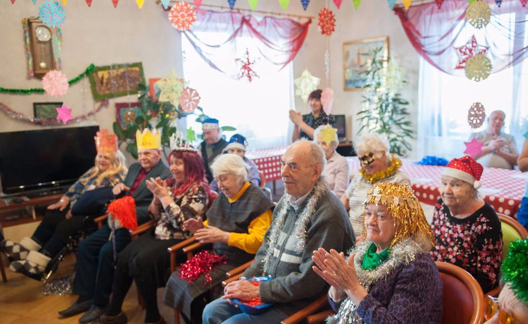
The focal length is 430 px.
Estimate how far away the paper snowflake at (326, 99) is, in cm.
477.7
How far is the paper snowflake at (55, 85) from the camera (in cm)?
455.9
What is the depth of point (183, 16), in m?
4.398
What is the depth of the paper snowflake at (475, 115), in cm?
348.4
